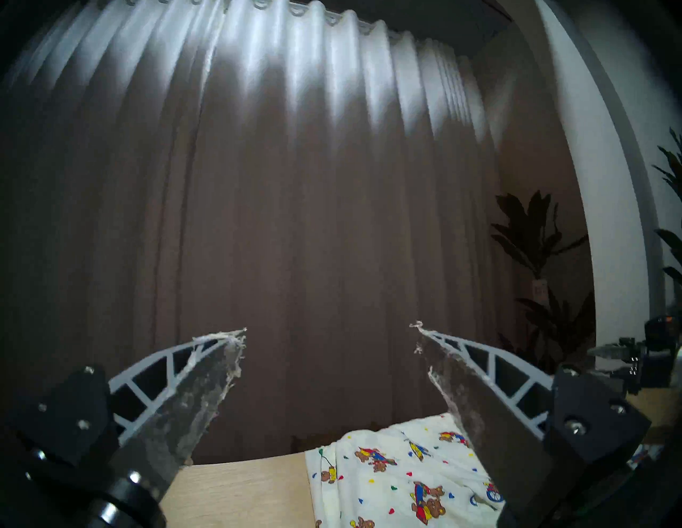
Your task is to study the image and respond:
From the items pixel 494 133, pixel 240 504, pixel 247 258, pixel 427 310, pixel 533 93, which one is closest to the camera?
pixel 240 504

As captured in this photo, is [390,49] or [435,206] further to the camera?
[390,49]

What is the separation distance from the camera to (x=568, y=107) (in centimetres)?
78.5

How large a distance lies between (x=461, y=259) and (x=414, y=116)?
0.901 m

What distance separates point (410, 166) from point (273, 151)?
0.752m

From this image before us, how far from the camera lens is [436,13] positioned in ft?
4.967

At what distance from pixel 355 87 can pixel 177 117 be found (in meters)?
0.942

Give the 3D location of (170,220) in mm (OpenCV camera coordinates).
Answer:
(-637, -161, 939)

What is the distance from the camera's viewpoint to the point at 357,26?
1.451 metres

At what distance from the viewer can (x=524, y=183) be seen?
1.506 metres

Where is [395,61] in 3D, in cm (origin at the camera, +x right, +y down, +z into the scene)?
(39.4, -133.8, 156.4)

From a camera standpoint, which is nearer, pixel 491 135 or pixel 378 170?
pixel 378 170

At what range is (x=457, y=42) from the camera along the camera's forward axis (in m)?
1.727

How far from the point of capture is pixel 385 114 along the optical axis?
55.66 inches

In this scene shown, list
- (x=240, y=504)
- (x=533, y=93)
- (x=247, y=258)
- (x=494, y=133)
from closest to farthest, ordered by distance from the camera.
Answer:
(x=240, y=504) < (x=247, y=258) < (x=533, y=93) < (x=494, y=133)

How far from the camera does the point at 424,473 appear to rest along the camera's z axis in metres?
0.334

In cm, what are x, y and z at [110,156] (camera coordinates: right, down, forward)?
(-90.9, -42.9, 87.9)

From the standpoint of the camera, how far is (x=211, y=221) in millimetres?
1003

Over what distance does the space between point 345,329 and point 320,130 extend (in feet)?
3.235

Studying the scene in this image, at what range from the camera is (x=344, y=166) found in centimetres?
128.4

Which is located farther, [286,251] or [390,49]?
[390,49]

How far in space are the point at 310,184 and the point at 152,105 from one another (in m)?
0.780

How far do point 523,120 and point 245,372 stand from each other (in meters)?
2.154
